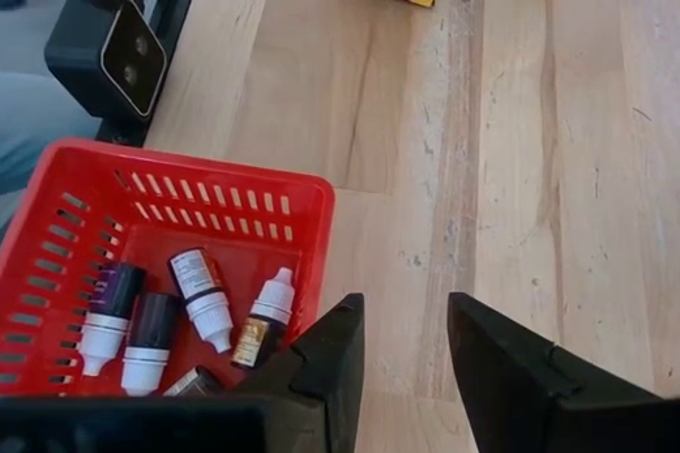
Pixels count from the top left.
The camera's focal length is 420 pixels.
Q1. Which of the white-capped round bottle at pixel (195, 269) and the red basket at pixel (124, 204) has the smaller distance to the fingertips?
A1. white-capped round bottle

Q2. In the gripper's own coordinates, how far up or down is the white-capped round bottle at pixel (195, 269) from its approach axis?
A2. 0.024 m down

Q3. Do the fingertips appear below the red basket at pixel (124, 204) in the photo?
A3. yes

